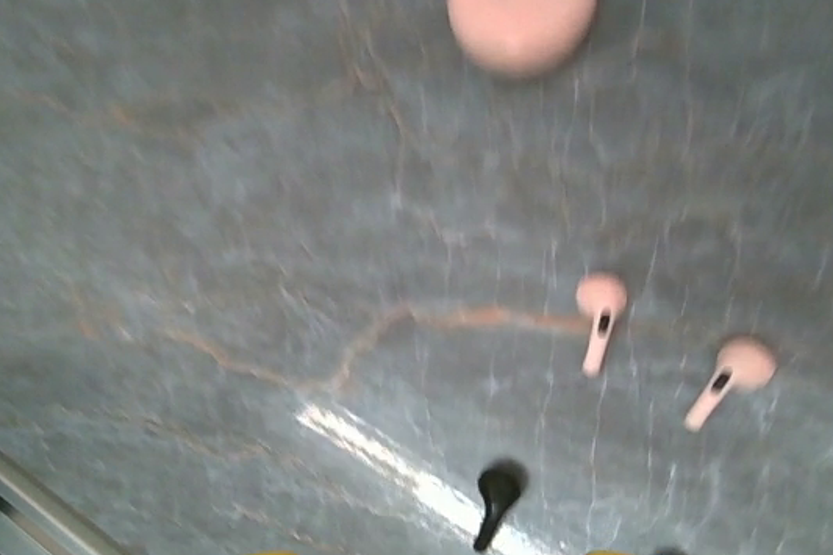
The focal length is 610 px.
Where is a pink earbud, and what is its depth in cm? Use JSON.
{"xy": [604, 297], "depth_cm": 20.0}
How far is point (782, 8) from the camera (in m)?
0.186
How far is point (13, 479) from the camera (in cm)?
32.0
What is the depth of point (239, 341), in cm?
26.3
